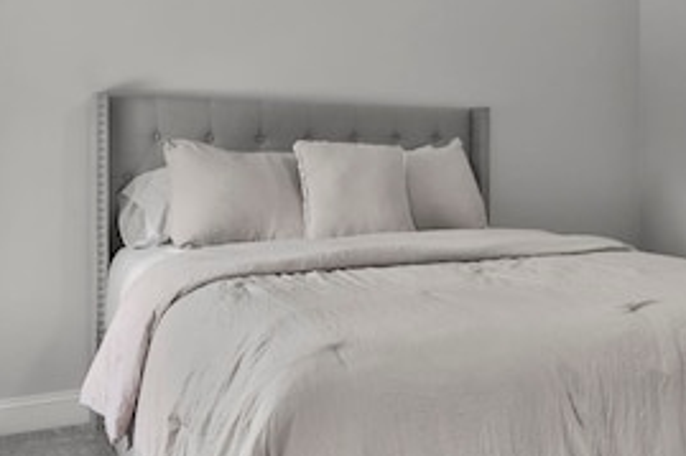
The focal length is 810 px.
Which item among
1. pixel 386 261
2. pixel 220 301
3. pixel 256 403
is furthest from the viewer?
pixel 386 261

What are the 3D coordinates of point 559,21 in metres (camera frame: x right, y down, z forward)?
(1.05, -1.00, 3.73)

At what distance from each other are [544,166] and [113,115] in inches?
75.0

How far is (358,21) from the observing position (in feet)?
11.0

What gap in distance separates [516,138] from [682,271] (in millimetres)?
1857

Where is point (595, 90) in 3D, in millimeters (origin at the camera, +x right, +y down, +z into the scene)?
(1256, -685, 3837)

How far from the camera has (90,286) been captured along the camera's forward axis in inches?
122

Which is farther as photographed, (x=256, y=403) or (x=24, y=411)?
(x=24, y=411)

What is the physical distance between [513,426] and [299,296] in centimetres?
58

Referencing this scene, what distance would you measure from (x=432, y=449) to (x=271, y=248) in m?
1.12

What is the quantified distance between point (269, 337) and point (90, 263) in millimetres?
1767

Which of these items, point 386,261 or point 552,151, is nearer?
point 386,261

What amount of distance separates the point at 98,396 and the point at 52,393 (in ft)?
3.25

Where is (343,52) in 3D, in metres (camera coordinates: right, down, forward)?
(0.01, -0.73, 3.34)

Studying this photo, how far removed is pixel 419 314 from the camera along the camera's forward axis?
1.53 meters

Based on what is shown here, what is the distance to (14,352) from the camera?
3043 millimetres

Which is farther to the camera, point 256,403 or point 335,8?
point 335,8

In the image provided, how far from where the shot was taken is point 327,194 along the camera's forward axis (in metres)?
2.73

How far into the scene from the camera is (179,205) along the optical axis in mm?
2693

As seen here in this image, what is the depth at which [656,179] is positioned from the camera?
384 cm

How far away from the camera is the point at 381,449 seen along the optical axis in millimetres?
1259

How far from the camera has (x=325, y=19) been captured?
10.8ft

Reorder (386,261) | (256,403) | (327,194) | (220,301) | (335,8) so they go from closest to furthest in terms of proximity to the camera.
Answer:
(256,403)
(220,301)
(386,261)
(327,194)
(335,8)
